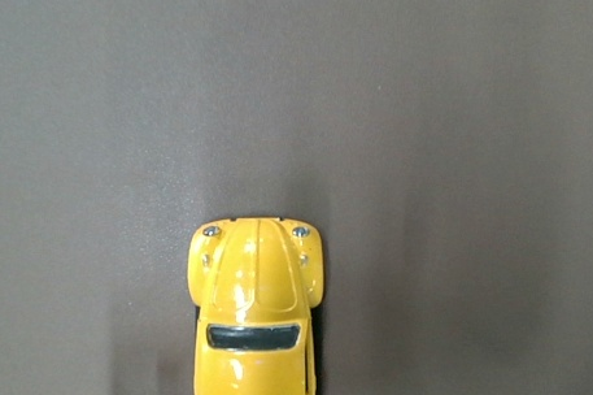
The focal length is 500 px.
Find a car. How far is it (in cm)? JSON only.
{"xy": [256, 269], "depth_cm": 16.3}
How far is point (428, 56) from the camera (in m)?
0.186
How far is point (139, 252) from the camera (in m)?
0.187
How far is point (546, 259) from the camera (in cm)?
18.7
